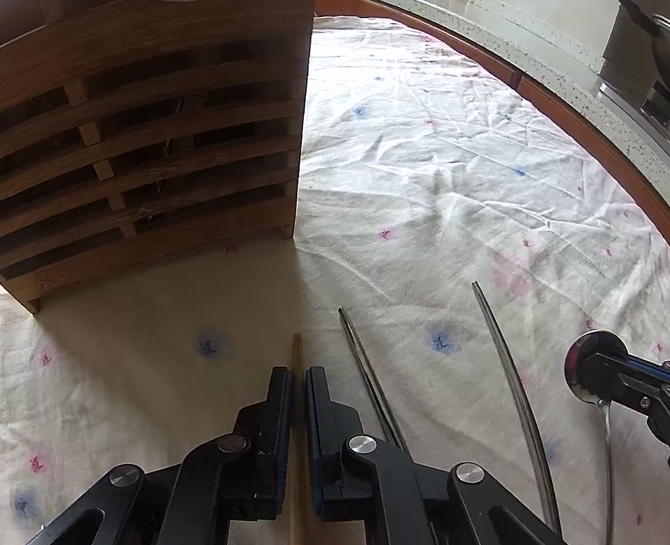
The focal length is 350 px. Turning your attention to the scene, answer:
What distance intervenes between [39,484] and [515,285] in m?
0.239

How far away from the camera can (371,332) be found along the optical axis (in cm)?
14.3

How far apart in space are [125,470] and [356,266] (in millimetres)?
125

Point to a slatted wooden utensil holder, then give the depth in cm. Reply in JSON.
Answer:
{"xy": [112, 143], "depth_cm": 8.9}

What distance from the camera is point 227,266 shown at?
15.1cm

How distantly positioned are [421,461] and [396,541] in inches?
2.81

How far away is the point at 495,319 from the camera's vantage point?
15.6cm

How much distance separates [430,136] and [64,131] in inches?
9.14

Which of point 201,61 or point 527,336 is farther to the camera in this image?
point 527,336

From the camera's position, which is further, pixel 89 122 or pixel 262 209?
pixel 262 209

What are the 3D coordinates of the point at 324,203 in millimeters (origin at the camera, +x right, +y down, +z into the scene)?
(-5, -37, 183)

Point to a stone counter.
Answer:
(565, 47)

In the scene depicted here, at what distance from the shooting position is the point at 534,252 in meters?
0.187

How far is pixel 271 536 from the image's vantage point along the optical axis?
91mm

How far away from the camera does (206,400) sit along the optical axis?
115 millimetres

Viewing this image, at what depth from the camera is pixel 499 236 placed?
19.0 centimetres

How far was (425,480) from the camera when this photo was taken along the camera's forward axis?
2.79 inches

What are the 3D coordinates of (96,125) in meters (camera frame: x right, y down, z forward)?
(-0.071, -0.046, 0.081)

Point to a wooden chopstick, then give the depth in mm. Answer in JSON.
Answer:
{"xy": [295, 350], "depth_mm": 133}
